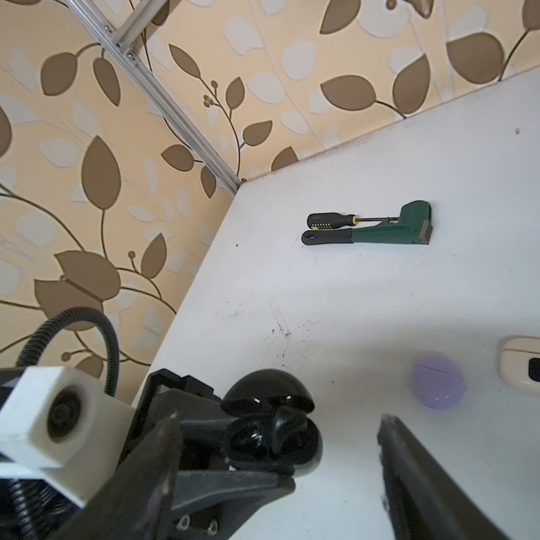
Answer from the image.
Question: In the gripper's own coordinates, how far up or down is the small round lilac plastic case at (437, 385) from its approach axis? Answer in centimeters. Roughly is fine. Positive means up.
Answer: -15

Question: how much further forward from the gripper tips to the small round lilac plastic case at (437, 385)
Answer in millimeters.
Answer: 162

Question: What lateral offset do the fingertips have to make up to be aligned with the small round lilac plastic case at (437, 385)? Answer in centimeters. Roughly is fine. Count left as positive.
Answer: -16

